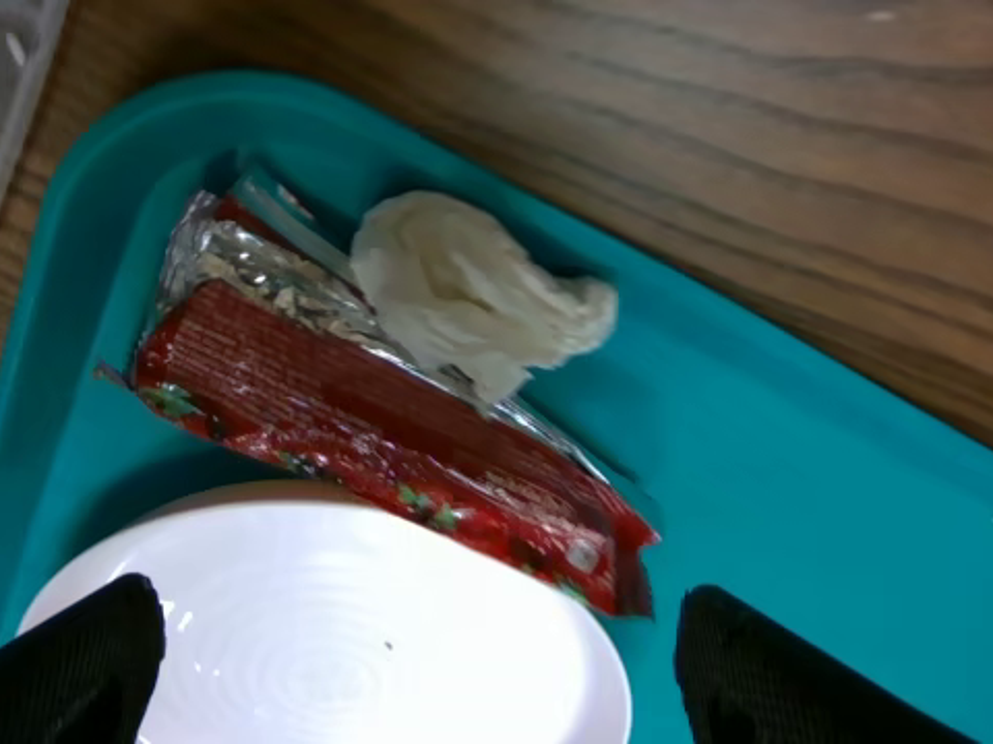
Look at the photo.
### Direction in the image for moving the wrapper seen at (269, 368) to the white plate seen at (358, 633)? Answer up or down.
Down.

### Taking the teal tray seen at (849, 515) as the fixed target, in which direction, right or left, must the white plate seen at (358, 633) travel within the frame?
Right.

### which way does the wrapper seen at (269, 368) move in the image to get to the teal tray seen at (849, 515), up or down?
Down.

